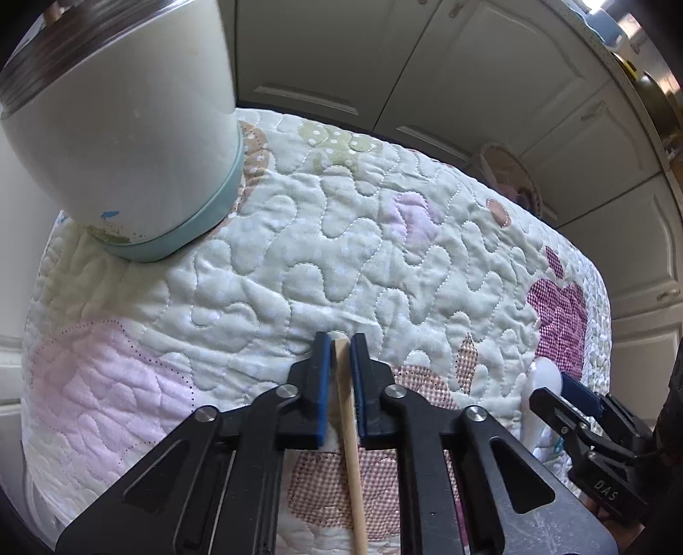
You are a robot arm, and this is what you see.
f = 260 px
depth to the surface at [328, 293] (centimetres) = 13.2
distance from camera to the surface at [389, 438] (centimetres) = 6.6
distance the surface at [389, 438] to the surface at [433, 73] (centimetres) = 73.9
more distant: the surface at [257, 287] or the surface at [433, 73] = surface at [433, 73]
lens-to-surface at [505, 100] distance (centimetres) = 47.3
